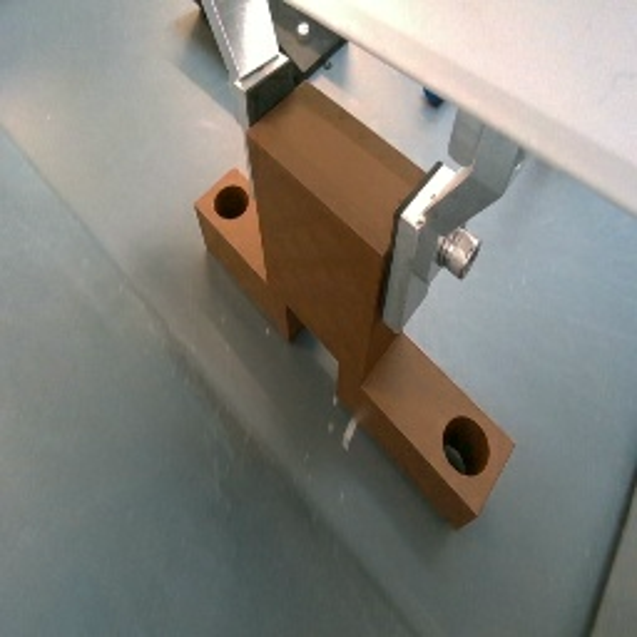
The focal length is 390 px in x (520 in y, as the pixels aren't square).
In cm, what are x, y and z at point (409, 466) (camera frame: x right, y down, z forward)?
(4.5, 5.2, 18.0)

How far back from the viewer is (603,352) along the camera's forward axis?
0.214 m

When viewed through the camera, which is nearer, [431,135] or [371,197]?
[371,197]

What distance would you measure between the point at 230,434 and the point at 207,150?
0.162 metres

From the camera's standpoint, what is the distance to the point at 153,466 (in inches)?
5.73

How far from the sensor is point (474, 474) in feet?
0.568

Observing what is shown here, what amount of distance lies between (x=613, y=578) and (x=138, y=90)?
1.188 ft

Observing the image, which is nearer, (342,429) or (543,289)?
(342,429)

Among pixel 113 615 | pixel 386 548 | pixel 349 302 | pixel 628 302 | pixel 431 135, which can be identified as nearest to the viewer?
pixel 113 615

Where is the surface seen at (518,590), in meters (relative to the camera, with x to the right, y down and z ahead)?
(0.092, 0.091, 0.170)

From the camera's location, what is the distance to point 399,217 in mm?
105

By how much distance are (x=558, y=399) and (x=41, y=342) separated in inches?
9.75

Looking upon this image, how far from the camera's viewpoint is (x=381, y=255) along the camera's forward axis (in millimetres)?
112

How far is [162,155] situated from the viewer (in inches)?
10.57

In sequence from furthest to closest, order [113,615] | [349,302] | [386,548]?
[386,548], [349,302], [113,615]

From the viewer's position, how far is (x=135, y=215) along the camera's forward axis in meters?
0.249

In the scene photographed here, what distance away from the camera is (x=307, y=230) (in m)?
0.137

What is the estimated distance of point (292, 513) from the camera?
16.4 cm

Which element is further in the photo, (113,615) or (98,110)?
(98,110)

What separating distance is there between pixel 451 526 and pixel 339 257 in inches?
4.55

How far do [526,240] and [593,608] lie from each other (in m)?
0.153

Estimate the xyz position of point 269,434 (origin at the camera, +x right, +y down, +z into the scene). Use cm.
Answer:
(-2.1, 4.4, 19.6)
